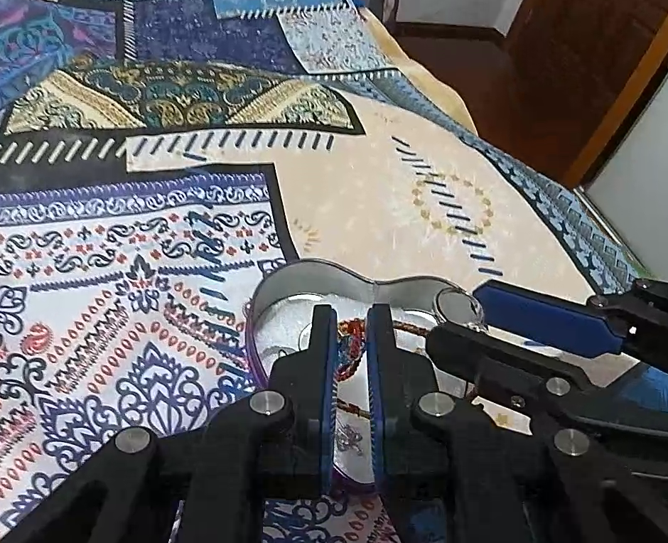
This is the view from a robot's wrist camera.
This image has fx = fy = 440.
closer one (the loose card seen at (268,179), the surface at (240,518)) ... not visible
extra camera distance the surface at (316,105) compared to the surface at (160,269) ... 0.092 meters
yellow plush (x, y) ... not visible
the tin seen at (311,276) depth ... 0.190 meters
